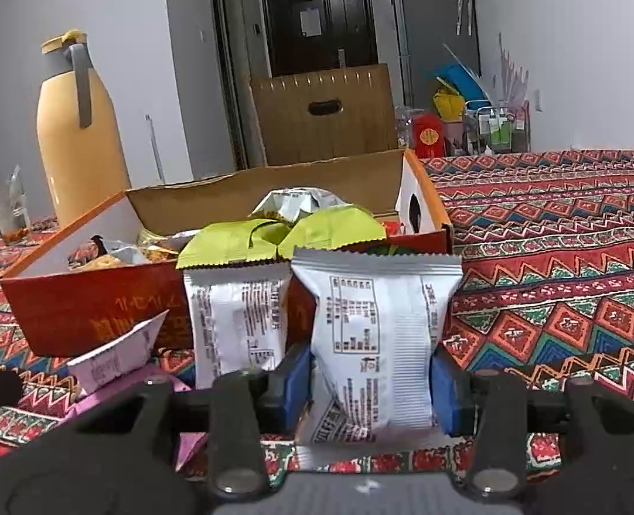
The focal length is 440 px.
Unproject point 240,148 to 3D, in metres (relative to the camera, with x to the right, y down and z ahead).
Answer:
(-0.678, -0.939, 3.688)

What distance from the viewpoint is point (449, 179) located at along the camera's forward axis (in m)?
0.54

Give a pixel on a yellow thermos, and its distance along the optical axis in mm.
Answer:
(78, 144), 555 mm

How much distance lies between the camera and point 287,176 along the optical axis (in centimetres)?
43.7

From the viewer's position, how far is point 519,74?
1.78 metres

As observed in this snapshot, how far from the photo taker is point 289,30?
13.956 ft

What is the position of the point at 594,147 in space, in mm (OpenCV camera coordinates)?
(852, -345, 1126)

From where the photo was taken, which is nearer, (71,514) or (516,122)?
(71,514)

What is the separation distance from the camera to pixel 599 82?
101.8 centimetres

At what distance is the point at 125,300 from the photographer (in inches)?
9.93

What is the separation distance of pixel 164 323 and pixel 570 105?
1.51 m

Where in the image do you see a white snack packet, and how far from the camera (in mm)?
(377,337), 124 mm

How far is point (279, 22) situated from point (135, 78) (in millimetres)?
2312

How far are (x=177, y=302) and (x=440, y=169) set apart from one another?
44.3 cm

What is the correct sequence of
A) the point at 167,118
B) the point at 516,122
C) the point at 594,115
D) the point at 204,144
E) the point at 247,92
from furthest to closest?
1. the point at 247,92
2. the point at 204,144
3. the point at 167,118
4. the point at 516,122
5. the point at 594,115

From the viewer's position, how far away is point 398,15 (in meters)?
2.56

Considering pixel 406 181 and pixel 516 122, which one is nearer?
pixel 406 181

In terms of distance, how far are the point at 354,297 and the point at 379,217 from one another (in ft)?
1.06

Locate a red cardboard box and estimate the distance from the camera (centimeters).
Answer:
[93,305], 25.8 centimeters

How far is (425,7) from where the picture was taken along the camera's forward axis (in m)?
2.50
